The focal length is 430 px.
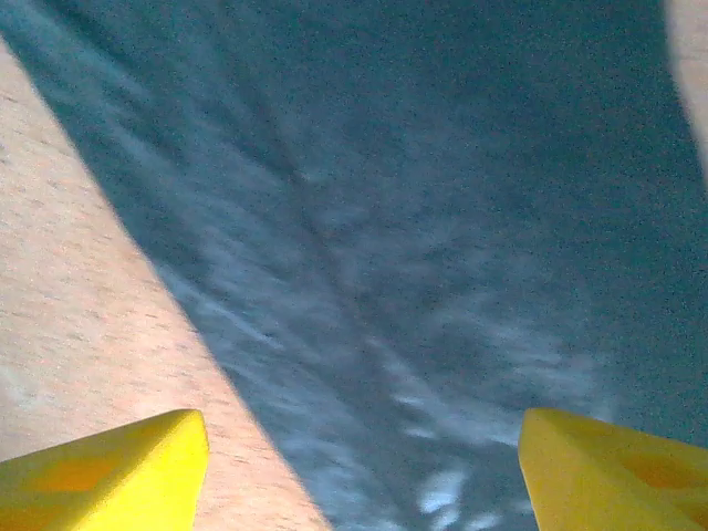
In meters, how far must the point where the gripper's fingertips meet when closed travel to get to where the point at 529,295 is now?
0.092

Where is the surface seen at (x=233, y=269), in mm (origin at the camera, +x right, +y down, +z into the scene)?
(-53, 0, 189)

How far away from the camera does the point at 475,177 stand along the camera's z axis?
0.470 feet

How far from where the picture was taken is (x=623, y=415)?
0.549 feet

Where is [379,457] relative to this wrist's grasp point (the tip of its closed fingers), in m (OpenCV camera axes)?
(0.011, 0.059, 0.123)

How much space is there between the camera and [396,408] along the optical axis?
199 millimetres

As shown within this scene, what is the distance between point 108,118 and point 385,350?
148 millimetres

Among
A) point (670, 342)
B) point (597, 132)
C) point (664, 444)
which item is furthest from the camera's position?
point (670, 342)

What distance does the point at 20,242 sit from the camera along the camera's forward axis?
0.222 m

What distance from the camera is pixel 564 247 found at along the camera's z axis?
0.476ft

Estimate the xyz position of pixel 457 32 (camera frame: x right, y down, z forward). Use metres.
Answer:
(0.030, -0.070, 0.126)

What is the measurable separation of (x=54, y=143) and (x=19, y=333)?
0.137 meters

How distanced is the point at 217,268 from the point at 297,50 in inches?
3.80

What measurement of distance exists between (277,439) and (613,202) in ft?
0.634

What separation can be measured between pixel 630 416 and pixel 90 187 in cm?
24.6

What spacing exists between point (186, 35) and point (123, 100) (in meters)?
0.040

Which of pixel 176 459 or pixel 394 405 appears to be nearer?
pixel 176 459

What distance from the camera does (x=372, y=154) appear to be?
15.0 cm

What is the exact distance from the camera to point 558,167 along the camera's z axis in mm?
135

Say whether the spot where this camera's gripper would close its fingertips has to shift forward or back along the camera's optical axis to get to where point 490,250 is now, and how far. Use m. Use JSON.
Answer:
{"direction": "forward", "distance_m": 0.060}

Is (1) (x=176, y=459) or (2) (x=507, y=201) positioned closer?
(1) (x=176, y=459)

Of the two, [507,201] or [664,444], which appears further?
[507,201]

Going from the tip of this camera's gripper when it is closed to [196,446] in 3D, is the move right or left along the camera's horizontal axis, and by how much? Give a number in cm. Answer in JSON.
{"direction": "left", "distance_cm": 3.4}

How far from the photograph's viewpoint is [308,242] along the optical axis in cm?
17.2

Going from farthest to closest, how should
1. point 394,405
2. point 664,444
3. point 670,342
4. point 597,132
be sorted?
1. point 394,405
2. point 670,342
3. point 597,132
4. point 664,444

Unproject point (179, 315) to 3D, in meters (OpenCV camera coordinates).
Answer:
(-0.086, 0.022, 0.212)

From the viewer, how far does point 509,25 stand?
0.122 m
